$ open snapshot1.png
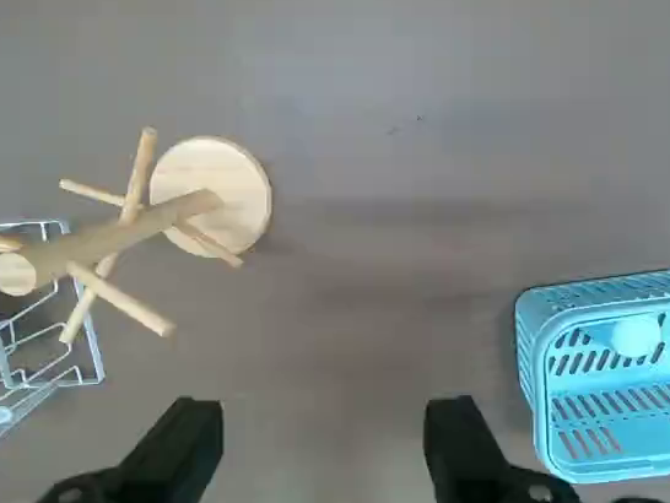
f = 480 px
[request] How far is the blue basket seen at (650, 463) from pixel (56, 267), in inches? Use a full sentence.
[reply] The vector from the blue basket seen at (650, 463) to pixel (56, 267) has a length of 23.4 in.
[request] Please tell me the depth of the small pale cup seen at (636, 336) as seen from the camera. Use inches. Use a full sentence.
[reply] The depth of the small pale cup seen at (636, 336) is 20.4 in.
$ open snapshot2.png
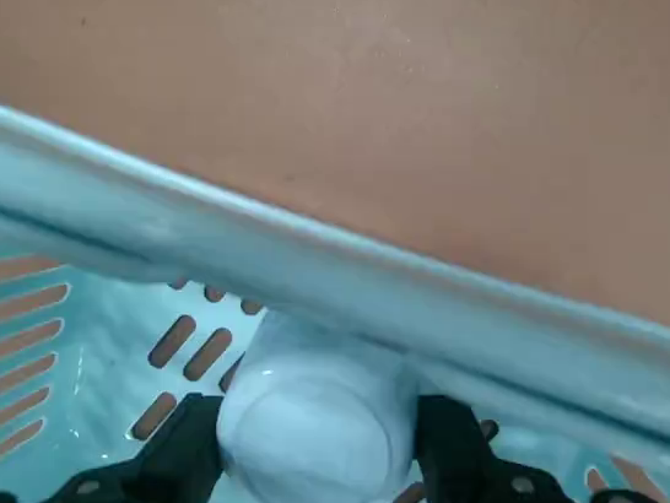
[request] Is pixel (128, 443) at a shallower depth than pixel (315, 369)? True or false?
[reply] false
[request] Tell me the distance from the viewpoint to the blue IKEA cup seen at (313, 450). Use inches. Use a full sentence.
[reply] In this image, the depth of the blue IKEA cup seen at (313, 450) is roughly 4.6 in.
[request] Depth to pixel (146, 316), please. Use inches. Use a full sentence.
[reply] Relative to the camera, pixel (146, 316) sits at a depth of 8.9 in.
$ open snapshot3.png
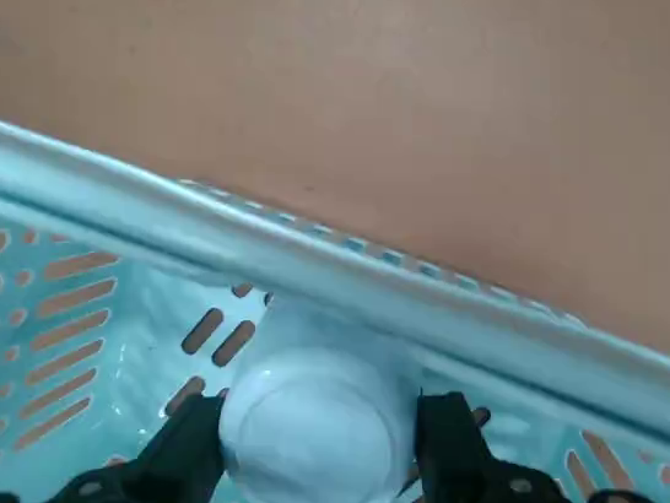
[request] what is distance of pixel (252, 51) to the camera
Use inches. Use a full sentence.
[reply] The range from the camera to pixel (252, 51) is 8.9 in.
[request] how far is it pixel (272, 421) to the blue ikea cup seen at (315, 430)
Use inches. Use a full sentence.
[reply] The real-world distance between pixel (272, 421) and the blue ikea cup seen at (315, 430) is approximately 0.4 in.
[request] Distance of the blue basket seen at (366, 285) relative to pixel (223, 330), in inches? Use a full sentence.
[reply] The 3D distance between pixel (223, 330) and the blue basket seen at (366, 285) comes to 7.4 in.
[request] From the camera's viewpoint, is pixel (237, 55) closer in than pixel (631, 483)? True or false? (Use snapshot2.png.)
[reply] false
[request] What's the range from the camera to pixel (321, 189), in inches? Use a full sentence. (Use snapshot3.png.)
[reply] The camera is separated from pixel (321, 189) by 9.1 in.
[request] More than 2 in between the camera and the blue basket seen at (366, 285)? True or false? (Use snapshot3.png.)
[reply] true
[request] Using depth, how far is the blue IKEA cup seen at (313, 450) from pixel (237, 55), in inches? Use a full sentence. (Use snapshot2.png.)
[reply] The vector from the blue IKEA cup seen at (313, 450) to pixel (237, 55) has a length of 6.2 in.
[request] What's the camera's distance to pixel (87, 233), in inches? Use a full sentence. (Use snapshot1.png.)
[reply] From the lens, pixel (87, 233) is about 12.9 in away.
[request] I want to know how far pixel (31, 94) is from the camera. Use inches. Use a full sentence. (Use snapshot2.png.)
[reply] The depth of pixel (31, 94) is 8.5 in.
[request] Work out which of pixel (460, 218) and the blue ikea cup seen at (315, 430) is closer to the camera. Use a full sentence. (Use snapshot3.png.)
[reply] Looking at pixel (460, 218) and the blue ikea cup seen at (315, 430), the camera sits closer to the blue ikea cup seen at (315, 430).
